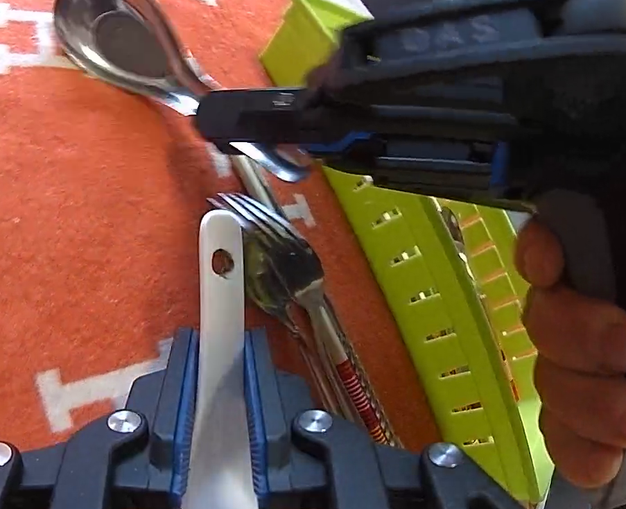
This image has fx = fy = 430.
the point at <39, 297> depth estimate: 95 millimeters.
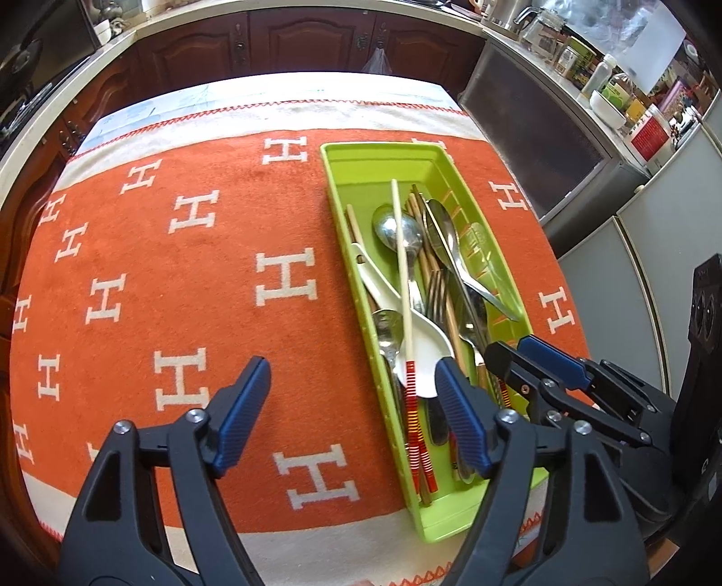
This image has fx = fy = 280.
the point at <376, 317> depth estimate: 180 millimeters.
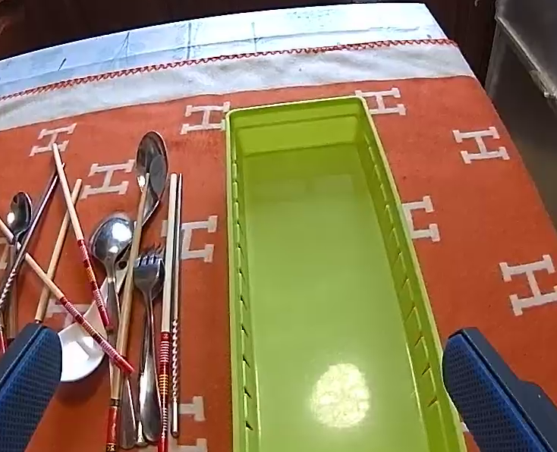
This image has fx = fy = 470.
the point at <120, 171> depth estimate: 420 millimeters.
